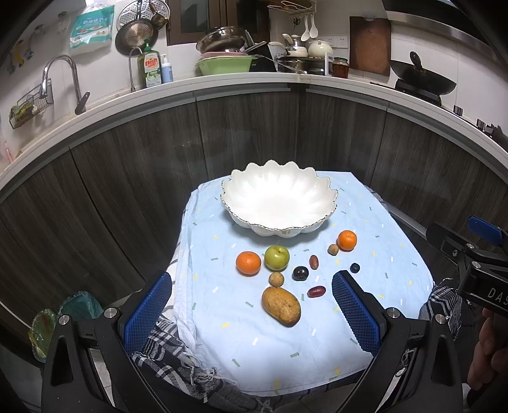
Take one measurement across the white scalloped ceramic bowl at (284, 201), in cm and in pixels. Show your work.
Real size ≈ 26.7 cm
Edge pixels: (221, 194), (335, 203)
Size in the image = √((335 − 221)² + (203 − 194)²) = 114 px
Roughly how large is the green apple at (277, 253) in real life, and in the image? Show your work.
Real size ≈ 4.7 cm
Edge pixels: (277, 245), (277, 270)
Size in the image = 270 − 245 = 25 px
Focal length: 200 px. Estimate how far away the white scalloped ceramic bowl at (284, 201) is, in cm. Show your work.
Distance = focal length × real size / size in the image = 200 × 26.7 / 114 = 46.8 cm
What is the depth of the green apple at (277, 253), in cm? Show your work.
Distance = focal length × real size / size in the image = 200 × 4.7 / 25 = 37.6 cm
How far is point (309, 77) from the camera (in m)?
0.575
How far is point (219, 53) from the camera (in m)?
0.660
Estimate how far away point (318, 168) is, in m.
0.791
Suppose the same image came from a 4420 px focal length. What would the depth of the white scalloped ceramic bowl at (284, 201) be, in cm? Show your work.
Distance = focal length × real size / size in the image = 4420 × 26.7 / 114 = 1035.2 cm
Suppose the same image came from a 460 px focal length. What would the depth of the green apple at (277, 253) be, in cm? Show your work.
Distance = focal length × real size / size in the image = 460 × 4.7 / 25 = 86.5 cm
